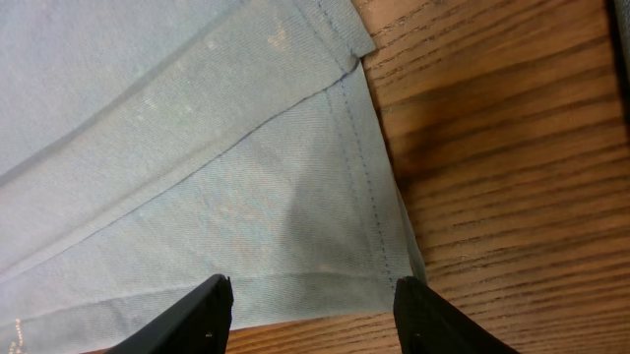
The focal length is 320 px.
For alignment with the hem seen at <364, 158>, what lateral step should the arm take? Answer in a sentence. Measured sideways from the fingers, the position of the hem seen at <364, 158> is 0.020 m to the right.
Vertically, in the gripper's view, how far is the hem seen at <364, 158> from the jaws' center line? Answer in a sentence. The up/down move of the end effector in its own frame that lines it up with the hem seen at <364, 158> is 0.025 m up.
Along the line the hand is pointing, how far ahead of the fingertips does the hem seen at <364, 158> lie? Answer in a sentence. Along the tool axis, the hem seen at <364, 158> sits beyond the tool tip by 0.044 m.
